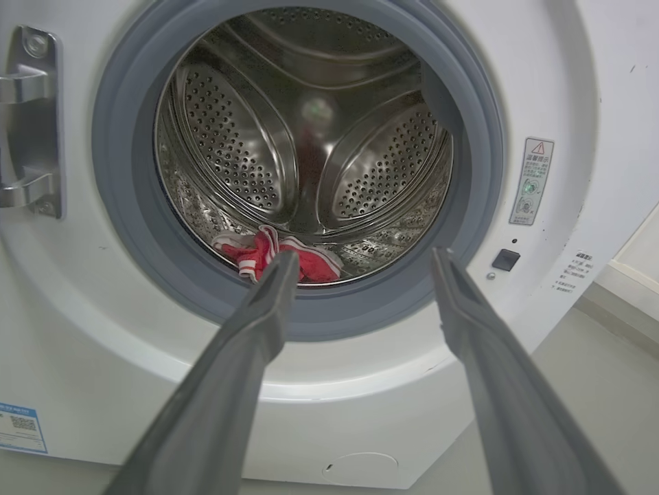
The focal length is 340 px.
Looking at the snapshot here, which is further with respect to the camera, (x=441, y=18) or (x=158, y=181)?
(x=158, y=181)

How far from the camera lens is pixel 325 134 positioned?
64.0 cm

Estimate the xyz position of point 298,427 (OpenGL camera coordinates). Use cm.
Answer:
(-3.8, -22.9, -44.1)

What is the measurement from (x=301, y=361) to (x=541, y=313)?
273 mm

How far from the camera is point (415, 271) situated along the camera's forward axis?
366mm

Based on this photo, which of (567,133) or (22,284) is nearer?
(567,133)

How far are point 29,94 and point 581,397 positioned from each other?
1.280m

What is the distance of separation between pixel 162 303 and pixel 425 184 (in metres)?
0.515

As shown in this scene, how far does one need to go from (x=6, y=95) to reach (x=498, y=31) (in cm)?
32.8

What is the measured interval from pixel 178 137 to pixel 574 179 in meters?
0.635

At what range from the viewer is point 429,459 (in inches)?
19.81

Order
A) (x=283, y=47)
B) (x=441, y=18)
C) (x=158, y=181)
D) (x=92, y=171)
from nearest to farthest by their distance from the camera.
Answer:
(x=441, y=18) → (x=92, y=171) → (x=158, y=181) → (x=283, y=47)

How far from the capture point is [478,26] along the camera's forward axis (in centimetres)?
22.1

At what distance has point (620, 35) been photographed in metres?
0.204

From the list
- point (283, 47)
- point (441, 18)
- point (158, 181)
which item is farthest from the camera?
point (283, 47)

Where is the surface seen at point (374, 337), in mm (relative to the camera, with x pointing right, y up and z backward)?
(52, -103, -386)

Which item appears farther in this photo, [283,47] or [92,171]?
[283,47]

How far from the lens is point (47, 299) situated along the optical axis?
1.072 ft

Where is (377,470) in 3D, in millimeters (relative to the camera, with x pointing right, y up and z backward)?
(73, -342, -515)

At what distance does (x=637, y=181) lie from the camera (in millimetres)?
259

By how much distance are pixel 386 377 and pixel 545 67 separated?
1.161 ft

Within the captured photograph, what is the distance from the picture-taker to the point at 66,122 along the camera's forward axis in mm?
264

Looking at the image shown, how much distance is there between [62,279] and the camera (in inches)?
13.21
